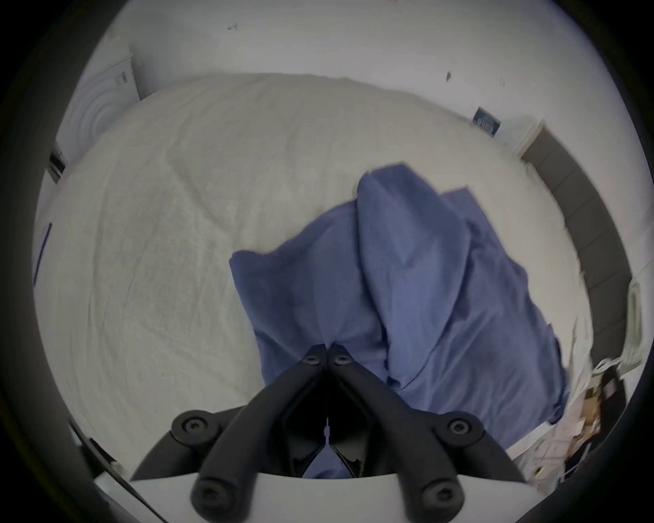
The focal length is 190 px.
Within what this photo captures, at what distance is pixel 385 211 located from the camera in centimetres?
19.1

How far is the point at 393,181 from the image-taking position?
22.1cm

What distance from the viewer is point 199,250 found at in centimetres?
15.8

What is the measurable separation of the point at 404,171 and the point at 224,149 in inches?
9.97

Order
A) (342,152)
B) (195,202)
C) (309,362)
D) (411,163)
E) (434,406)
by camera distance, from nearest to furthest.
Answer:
(309,362)
(434,406)
(195,202)
(342,152)
(411,163)

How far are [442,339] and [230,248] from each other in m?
0.220

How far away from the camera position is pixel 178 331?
125 mm

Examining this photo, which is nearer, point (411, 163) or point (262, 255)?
point (262, 255)

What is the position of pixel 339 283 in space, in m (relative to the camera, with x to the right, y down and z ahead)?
(0.010, 0.018, 0.163)

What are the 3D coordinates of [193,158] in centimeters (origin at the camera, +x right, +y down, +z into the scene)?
(-19.3, -15.0, 20.8)

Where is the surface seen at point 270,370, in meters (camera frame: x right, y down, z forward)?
(-0.044, 0.083, 0.128)

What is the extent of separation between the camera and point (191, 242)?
0.524 ft

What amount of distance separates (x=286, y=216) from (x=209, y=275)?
0.308 feet

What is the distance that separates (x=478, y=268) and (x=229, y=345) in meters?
0.283

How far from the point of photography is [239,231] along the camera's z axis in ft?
0.567

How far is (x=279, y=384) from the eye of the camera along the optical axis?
0.223ft

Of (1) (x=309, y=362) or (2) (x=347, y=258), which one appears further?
(2) (x=347, y=258)

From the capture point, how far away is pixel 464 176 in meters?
0.298

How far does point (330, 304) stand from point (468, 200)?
29.1cm

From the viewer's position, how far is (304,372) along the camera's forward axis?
3.05 inches

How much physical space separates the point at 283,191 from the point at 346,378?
0.621 feet

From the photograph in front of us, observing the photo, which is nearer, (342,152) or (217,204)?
(217,204)

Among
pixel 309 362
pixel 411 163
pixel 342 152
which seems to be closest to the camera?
pixel 309 362
